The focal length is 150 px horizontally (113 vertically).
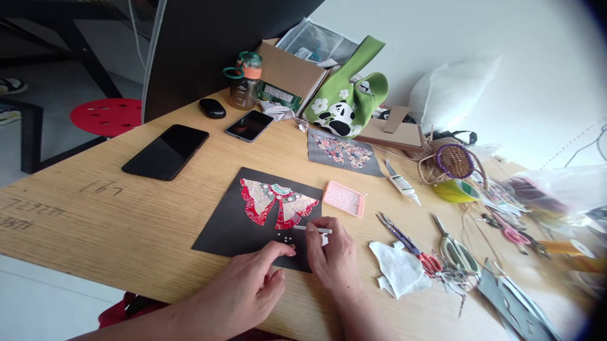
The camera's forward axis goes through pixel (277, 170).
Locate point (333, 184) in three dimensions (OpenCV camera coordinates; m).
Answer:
(0.140, 0.047, 0.370)

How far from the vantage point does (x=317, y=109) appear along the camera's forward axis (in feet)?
1.512

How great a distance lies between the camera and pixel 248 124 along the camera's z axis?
56.1cm

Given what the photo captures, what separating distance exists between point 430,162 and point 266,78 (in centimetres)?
72.8

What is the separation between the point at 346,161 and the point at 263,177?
11.24 inches

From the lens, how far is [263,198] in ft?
0.963

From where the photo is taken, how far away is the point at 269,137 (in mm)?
413

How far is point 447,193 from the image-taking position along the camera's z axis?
0.495 meters

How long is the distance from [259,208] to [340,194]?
0.203m

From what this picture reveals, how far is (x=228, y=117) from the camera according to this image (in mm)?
407

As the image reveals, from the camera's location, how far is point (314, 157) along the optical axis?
421 mm

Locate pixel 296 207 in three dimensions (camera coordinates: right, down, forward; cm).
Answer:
(3.9, 10.1, 30.3)

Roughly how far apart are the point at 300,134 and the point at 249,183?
10.96 inches

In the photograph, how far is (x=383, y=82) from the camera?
18.64 inches

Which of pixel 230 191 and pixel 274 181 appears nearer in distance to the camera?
pixel 230 191

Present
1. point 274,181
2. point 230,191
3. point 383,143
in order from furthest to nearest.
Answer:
point 383,143, point 274,181, point 230,191

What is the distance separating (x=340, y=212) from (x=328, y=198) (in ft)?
0.156

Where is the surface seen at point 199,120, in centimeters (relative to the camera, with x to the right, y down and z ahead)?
(-18.9, -16.1, 36.3)

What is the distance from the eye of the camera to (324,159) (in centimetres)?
42.9

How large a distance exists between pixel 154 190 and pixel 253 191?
0.166 metres

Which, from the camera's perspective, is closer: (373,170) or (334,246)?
(334,246)

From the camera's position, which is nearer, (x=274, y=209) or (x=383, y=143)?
(x=274, y=209)

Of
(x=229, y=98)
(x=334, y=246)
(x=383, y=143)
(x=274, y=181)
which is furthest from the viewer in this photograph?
(x=383, y=143)
